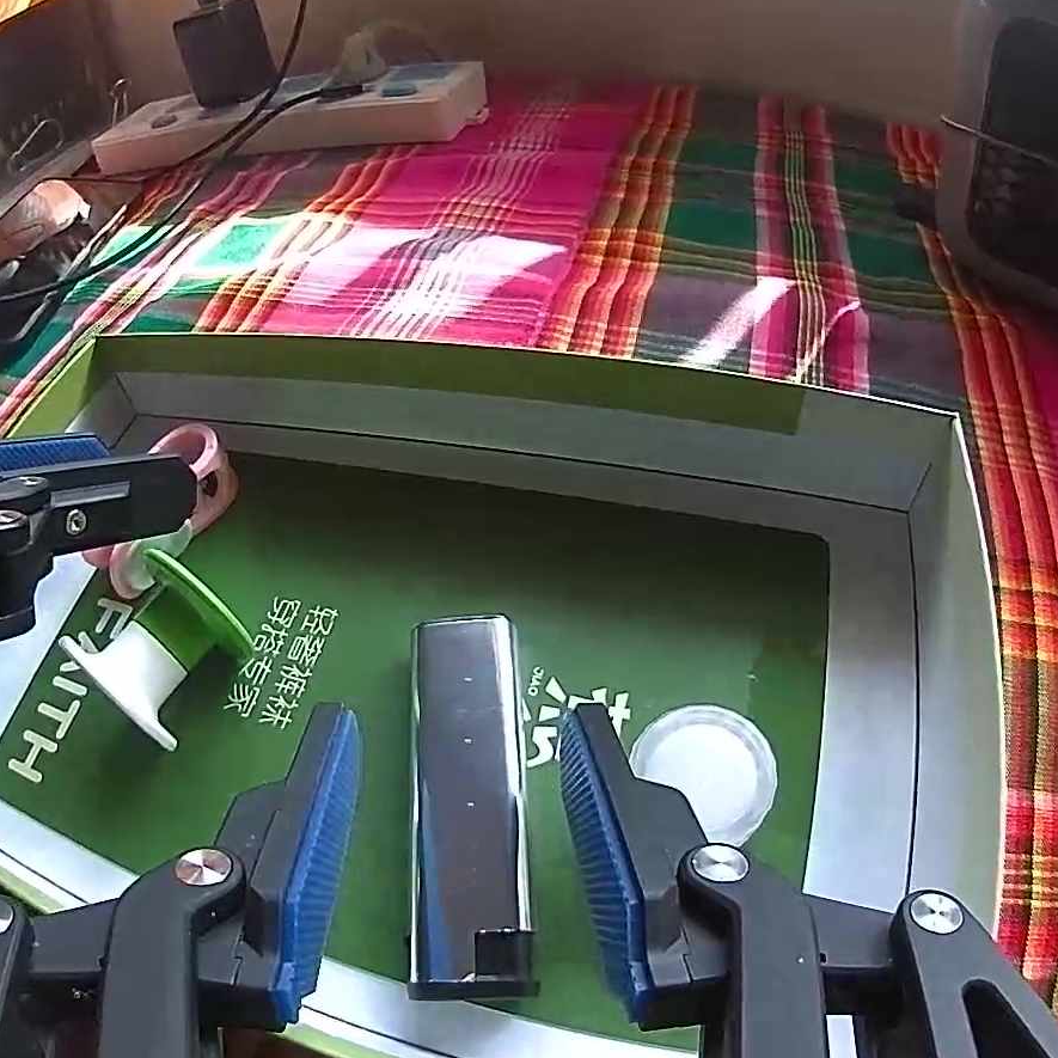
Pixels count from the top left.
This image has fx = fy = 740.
To reach the shallow green-lined box lid, the green-and-white spool would have to move horizontally in the image, toward the right.
Toward the white round cap at pixel <702, 770>, the shallow green-lined box lid must move in the image in this vertical direction: down.
Carrying the long silver-black bar to the white round cap at pixel <702, 770> means a horizontal move to the right in the frame.
